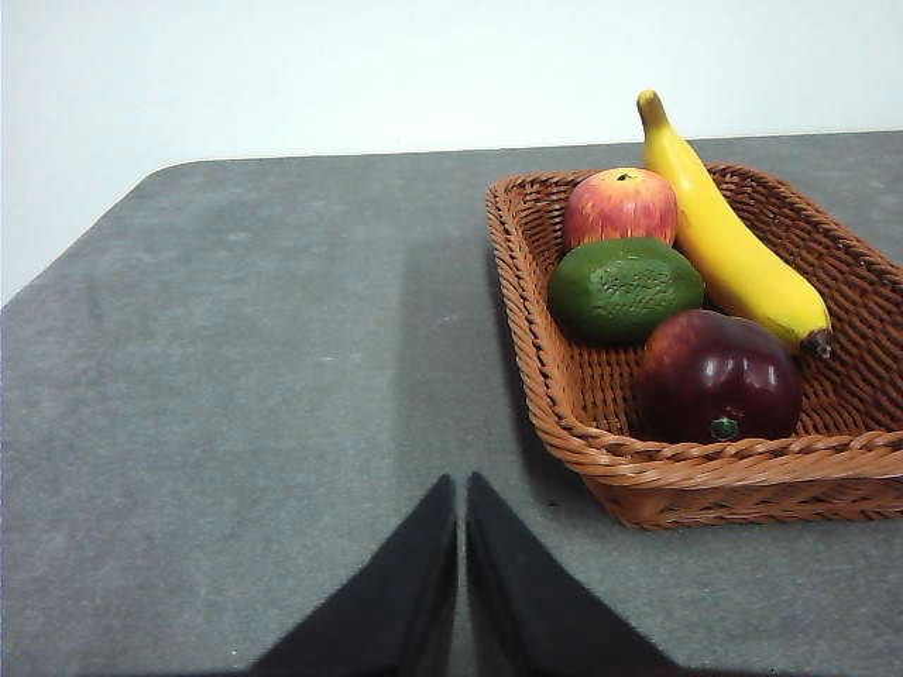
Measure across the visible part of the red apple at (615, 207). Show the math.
Physical size: about 6.5 cm
Opposite edges: (565, 209), (676, 205)
Size in pixels = sqrt((676 - 565)^2 + (209 - 205)^2) = 111 px
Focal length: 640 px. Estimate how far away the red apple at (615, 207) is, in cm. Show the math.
Depth = focal length * physical size / size in pixels = 640 * 6.5 / 111 = 37.5 cm
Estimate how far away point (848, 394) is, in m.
0.31
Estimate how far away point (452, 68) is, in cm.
65.8
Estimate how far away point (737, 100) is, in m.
0.69
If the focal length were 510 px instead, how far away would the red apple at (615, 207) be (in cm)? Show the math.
Depth = focal length * physical size / size in pixels = 510 * 6.5 / 111 = 29.9 cm
